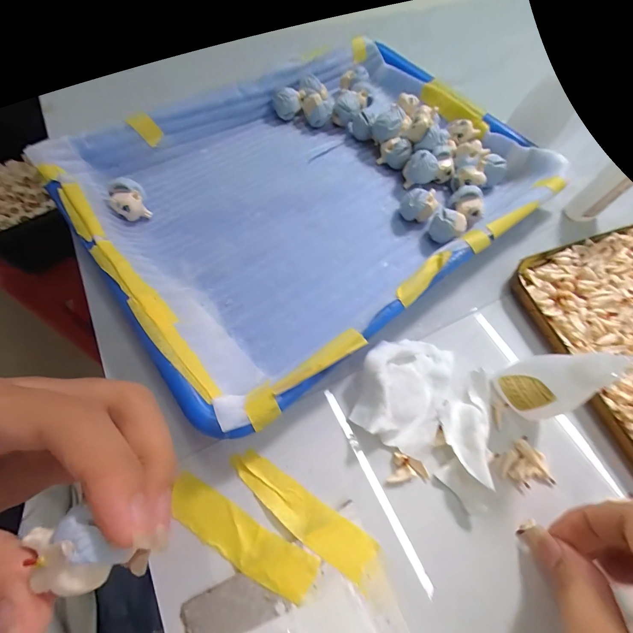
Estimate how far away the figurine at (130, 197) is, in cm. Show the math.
Opposite edges: (130, 179), (130, 222)
True span ≈ 3.1 cm
Apparent span = 222 - 179 = 43 px
Focal length ≈ 300 px
Distance = focal length × true span / apparent span = 300 × 3.1 / 43 = 21.6 cm
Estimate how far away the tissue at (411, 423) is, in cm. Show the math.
Opposite edges: (357, 389), (496, 497)
True span ≈ 10.1 cm
Apparent span = √((496 - 357)² + (497 - 389)²) = 176 px
Distance = focal length × true span / apparent span = 300 × 10.1 / 176 = 17.2 cm
